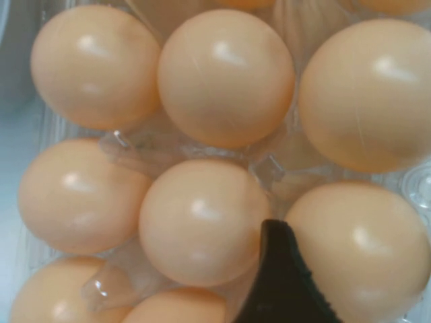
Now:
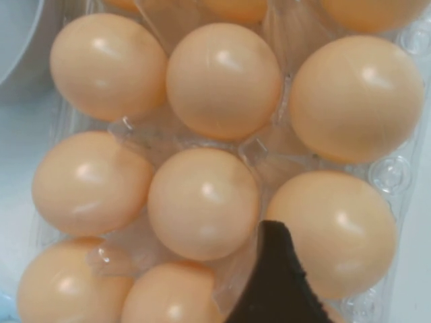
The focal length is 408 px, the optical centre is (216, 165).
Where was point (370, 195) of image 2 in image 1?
[401, 209]
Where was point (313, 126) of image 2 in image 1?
[330, 129]
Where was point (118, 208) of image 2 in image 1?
[110, 225]
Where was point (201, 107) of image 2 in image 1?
[199, 109]
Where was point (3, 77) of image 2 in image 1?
out of view
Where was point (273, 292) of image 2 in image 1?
on the gripper
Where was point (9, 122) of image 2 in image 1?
out of view
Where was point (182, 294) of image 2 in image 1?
out of view
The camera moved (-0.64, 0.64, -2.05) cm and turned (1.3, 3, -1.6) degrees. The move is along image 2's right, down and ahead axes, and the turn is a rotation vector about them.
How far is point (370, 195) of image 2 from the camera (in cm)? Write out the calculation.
Match in image 1: (401, 209)
Lens distortion: small
With the camera's turn undone = (401, 209) rotated by (-1.3, -3, 1.6) degrees = (375, 222)
Shift in y = 222 - 195 = 27 px
Pixels from centre = 222 - 165 = 57 px
Depth = (focal length · move down - pixels from centre · move ahead) / shift = (408 · 0.64 - 57 · (-2.05)) / 27 = (261.12 - (-116.85)) / 27 = 377.97 / 27 = 14.0 cm
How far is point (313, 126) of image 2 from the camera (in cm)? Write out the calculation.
Match in image 1: (330, 129)
Lens distortion: small
With the camera's turn undone = (330, 129) rotated by (-1.3, -3, 1.6) degrees = (308, 142)
Shift in y = 142 - 126 = 16 px
Pixels from centre = 142 - 165 = -23 px
Depth = (focal length · move down - pixels from centre · move ahead) / shift = (408 · 0.64 - (-23) · (-2.05)) / 16 = (261.12 - 47.15) / 16 = 213.97 / 16 = 13.4 cm
